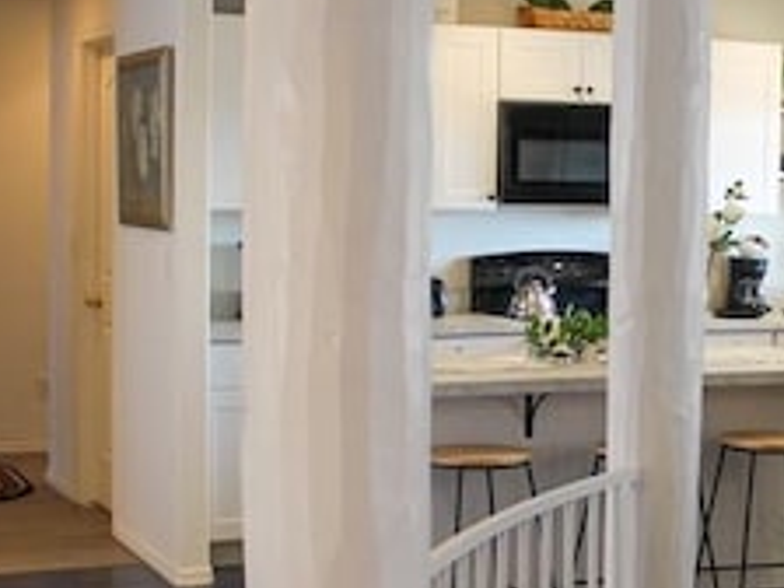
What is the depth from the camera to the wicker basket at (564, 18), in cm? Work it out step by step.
Edge pixels: (515, 16), (613, 22)
Physical size across the view ≈ 40.9 cm
Size in the image = √((613 - 515)² + (22 - 16)²) = 98 px
Focal length ≈ 1870 px
Distance = focal length × physical size / size in the image = 1870 × 40.9 / 98 = 780.4 cm
